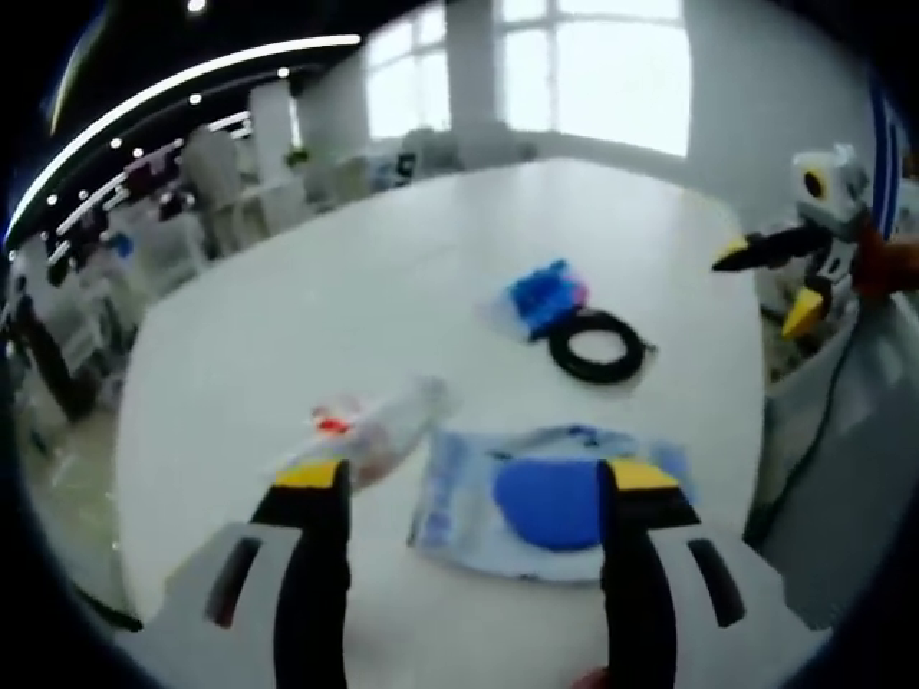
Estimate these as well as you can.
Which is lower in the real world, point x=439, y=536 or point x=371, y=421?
point x=439, y=536
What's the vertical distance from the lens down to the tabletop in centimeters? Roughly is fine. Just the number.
22
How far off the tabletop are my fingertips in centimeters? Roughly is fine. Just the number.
10
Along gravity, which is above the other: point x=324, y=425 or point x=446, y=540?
point x=324, y=425
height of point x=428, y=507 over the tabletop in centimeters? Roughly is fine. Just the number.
2
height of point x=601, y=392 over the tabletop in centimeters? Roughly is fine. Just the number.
0
